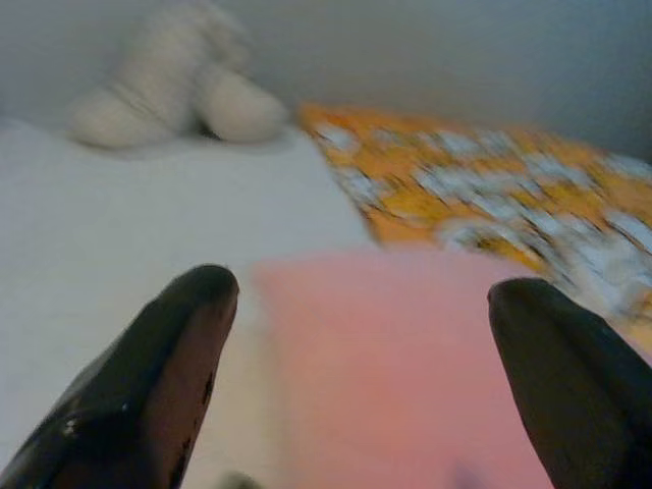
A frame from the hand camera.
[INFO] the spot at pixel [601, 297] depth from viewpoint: 48.7 centimeters
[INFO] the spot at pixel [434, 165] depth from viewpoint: 89.3 centimeters
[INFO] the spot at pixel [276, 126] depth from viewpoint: 95.9 centimeters
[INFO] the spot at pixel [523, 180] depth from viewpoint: 85.6 centimeters
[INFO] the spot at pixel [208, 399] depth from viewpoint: 9.0 centimeters
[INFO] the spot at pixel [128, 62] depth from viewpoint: 101.5 centimeters
